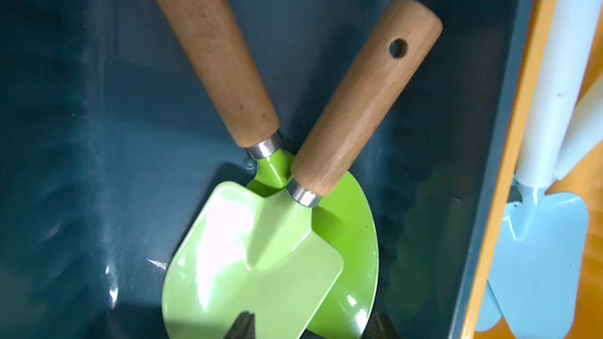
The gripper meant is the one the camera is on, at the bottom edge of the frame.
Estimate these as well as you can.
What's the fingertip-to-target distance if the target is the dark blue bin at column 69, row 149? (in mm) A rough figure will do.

116 mm.

